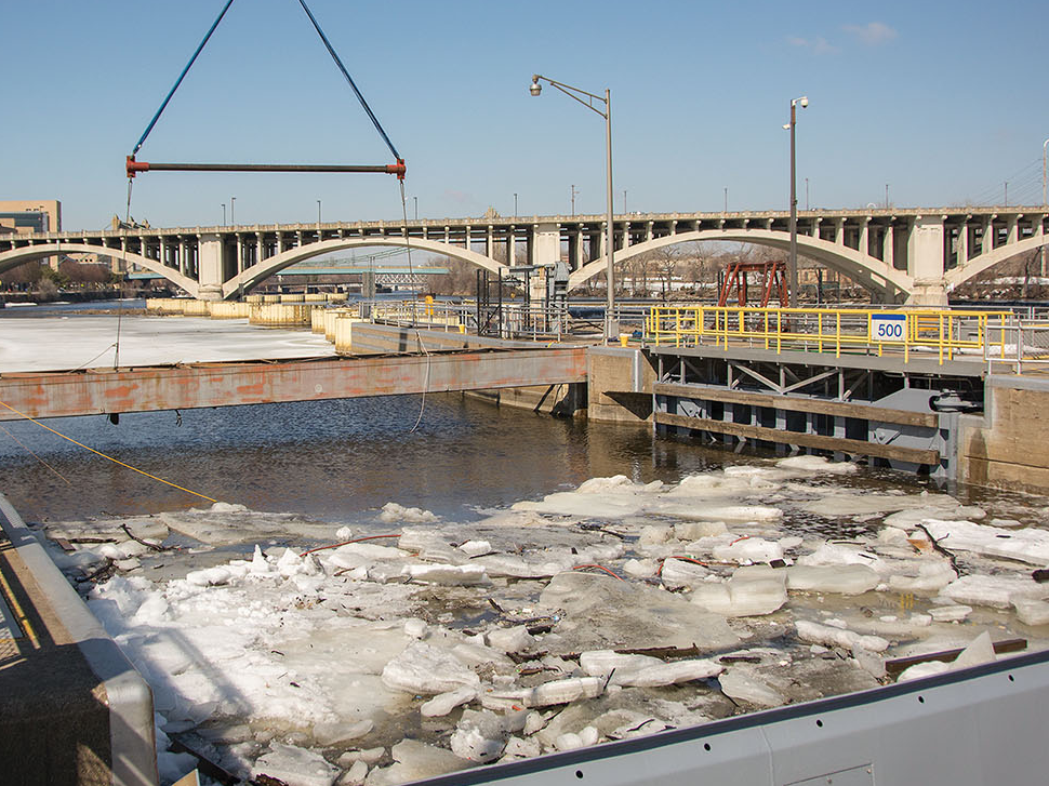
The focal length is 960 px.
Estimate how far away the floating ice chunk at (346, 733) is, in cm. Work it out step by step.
Edges: (311, 733), (373, 728)
True span ≈ 34.3 cm
Apparent span = √((373 − 311)² + (733 − 728)²) = 62 px
Depth = focal length × true span ÷ apparent span = 960 × 34.3 ÷ 62 = 531.1 cm
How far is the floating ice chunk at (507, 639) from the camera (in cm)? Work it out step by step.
Edges: (488, 644), (534, 637)
True span ≈ 33.0 cm
Apparent span = √((534 − 488)² + (644 − 637)²) = 47 px
Depth = focal length × true span ÷ apparent span = 960 × 33.0 ÷ 47 = 674.0 cm
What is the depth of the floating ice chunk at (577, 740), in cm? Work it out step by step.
Edges: (555, 747), (599, 732)
True span ≈ 25.4 cm
Apparent span = √((599 − 555)² + (747 − 732)²) = 46 px
Depth = focal length × true span ÷ apparent span = 960 × 25.4 ÷ 46 = 530.1 cm
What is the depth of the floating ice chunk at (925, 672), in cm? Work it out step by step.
Edges: (897, 676), (953, 663)
True span ≈ 37.0 cm
Apparent span = √((953 − 897)² + (676 − 663)²) = 57 px
Depth = focal length × true span ÷ apparent span = 960 × 37.0 ÷ 57 = 623.2 cm
